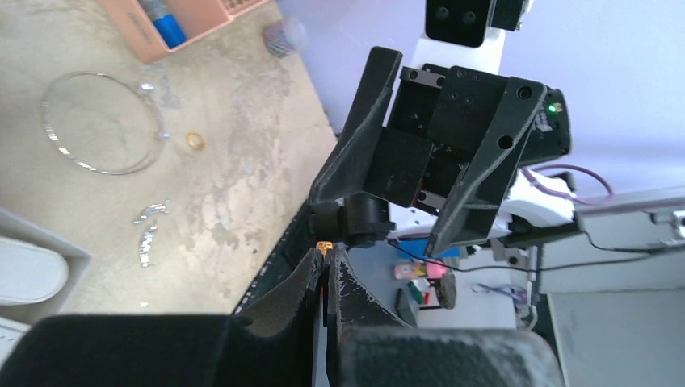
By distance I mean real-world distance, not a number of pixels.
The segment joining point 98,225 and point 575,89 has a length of 75.7 centimeters.
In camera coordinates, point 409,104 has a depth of 24.5 centimeters.
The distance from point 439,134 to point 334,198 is 8.1 centimeters.
